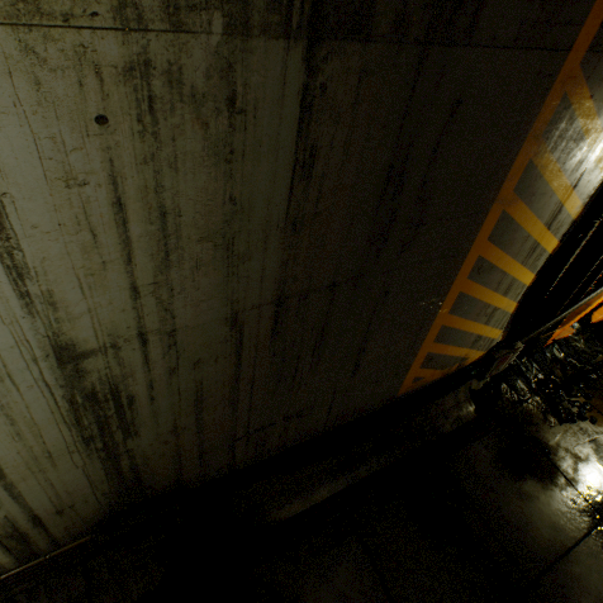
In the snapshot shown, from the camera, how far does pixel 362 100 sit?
1.95 metres

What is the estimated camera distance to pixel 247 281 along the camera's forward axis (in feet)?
8.16

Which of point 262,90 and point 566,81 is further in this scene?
point 566,81

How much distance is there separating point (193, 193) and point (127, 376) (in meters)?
1.32

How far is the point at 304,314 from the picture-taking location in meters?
3.02

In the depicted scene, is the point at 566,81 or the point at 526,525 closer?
the point at 566,81

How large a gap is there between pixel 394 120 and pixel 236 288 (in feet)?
4.37

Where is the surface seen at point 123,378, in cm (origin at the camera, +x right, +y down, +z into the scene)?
(-109, 46, 257)

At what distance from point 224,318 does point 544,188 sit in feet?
9.56

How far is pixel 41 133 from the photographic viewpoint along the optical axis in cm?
144

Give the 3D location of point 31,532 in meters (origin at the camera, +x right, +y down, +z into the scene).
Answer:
(-2.05, 1.73, 3.31)

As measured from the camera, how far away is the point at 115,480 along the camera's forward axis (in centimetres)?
337

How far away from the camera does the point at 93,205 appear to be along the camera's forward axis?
1.72m

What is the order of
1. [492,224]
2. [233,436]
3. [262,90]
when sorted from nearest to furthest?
[262,90] < [492,224] < [233,436]

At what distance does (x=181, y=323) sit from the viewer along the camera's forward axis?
2.48 meters

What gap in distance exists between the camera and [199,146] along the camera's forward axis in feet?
5.71

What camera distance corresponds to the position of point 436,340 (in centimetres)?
456

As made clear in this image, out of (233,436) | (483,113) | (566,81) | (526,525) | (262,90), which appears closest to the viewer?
(262,90)

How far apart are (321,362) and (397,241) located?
4.34 feet

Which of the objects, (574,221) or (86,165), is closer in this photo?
(86,165)

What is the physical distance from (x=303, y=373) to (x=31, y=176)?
2586 millimetres

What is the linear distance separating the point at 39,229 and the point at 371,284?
2213 millimetres

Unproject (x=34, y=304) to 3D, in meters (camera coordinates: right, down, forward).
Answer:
(-1.25, 0.01, 1.93)
